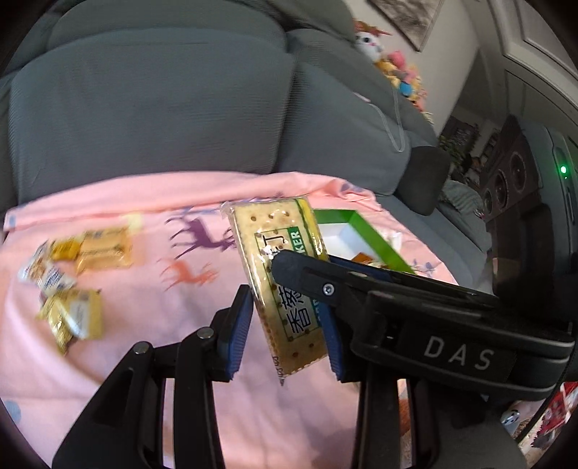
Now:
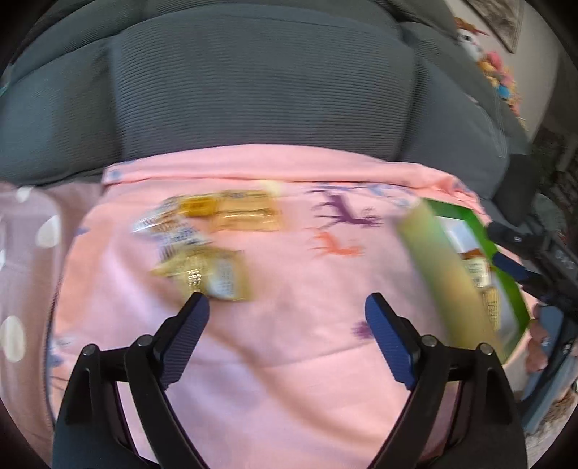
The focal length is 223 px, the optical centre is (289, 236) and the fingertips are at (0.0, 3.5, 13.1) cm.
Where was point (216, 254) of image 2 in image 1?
[76, 296]
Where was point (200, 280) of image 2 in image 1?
[64, 323]
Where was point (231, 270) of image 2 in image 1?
[84, 311]
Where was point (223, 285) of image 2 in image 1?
[77, 326]
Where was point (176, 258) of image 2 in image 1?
[48, 303]
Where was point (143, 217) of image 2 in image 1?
[27, 265]
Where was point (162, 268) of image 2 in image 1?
[42, 313]
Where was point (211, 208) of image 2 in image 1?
[76, 250]
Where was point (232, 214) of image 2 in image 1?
[90, 254]
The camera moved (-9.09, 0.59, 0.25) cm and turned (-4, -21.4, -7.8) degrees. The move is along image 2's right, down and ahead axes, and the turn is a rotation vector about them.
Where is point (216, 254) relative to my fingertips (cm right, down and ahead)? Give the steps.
Same point in image 1: (76, 296)
Lens distortion: too large to triangulate
Estimated depth ~ 22.2 cm
Right of the camera ~ -7.5 cm
Down from the camera ~ 1.8 cm
Offset = (right, down, depth) - fingertips = (-7.5, 1.8, 22.2) - (0.0, 3.5, 13.1) = (-7.5, -1.7, 9.1) cm
Between the fingers? no
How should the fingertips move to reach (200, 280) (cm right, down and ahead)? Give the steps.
Same point in image 1: (64, 323)
Lens distortion: too large to triangulate
Estimated depth ~ 20.0 cm
Right of the camera ~ -8.6 cm
Down from the camera ~ 4.2 cm
Offset = (right, down, depth) - fingertips = (-8.6, 4.2, 20.0) - (0.0, 3.5, 13.1) = (-8.6, 0.7, 6.9) cm
Between the fingers? no
